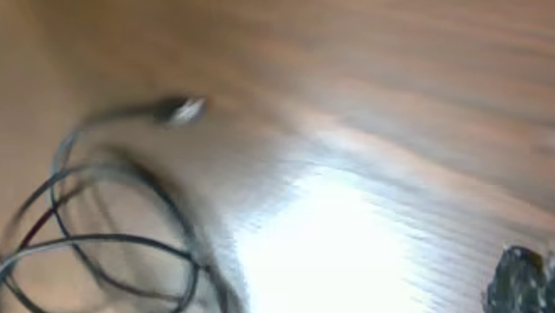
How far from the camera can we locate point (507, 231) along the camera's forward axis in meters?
0.27

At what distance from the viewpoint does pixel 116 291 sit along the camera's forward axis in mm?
385

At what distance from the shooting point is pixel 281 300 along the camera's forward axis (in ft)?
1.07

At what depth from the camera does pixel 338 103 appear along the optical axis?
282 mm

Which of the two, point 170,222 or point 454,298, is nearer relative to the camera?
point 454,298

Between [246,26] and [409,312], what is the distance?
0.17 m

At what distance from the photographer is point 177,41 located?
12.30 inches

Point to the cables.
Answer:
[98,249]

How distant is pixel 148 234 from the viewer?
359 millimetres

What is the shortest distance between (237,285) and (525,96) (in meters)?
0.19

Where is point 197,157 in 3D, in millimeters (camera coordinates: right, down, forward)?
(-49, 0, 327)

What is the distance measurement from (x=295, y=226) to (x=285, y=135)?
0.05 meters

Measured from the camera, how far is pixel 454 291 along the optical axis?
0.926 ft

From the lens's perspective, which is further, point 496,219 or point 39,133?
point 39,133

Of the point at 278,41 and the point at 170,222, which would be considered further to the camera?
the point at 170,222

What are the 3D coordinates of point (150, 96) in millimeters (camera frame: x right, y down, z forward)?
(-79, -37, 331)

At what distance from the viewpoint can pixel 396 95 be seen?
269 mm

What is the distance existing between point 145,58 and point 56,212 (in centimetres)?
14.9
